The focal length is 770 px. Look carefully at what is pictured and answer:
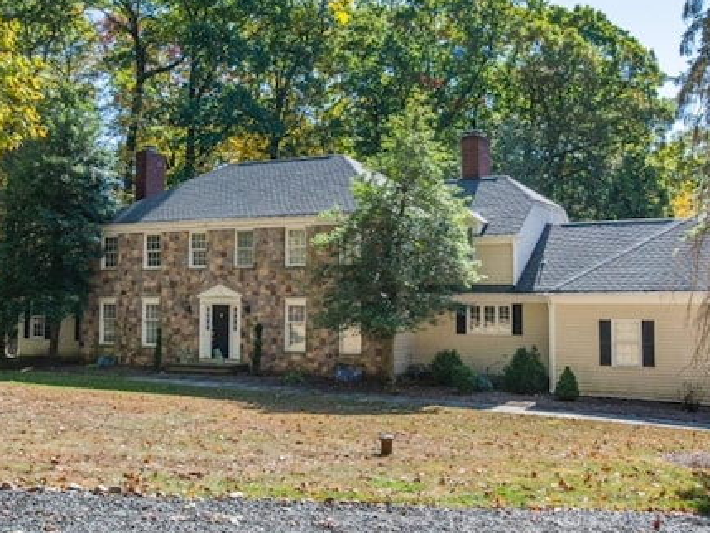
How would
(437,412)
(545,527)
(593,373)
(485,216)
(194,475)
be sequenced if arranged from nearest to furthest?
(545,527)
(194,475)
(437,412)
(593,373)
(485,216)

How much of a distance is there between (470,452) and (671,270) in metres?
10.5

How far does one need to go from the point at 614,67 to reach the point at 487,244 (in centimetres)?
1851

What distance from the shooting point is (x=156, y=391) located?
59.4 ft

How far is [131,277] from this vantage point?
2543cm

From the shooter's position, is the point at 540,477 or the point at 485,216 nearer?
the point at 540,477

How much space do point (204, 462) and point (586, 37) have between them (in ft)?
112

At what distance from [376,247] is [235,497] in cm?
1288

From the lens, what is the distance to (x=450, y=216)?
18.8 meters

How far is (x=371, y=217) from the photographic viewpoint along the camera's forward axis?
61.7 ft

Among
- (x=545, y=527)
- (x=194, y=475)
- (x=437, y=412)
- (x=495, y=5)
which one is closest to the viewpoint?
(x=545, y=527)

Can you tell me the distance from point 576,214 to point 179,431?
88.8 ft

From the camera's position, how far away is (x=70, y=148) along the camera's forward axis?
2596 cm

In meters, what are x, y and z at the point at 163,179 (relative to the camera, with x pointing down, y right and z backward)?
(-3.27, -7.19, -28.95)

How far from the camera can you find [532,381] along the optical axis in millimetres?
19106

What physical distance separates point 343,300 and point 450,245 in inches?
116

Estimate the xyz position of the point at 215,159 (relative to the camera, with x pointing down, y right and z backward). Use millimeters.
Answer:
(-5527, -7173, -39743)

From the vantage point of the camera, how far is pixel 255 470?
7580 millimetres

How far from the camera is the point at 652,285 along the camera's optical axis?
702 inches

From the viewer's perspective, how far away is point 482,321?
21042 millimetres

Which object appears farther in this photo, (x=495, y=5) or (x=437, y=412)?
(x=495, y=5)

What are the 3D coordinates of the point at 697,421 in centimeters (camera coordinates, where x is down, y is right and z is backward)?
(316, 701, -1559)

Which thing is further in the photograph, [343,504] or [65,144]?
[65,144]
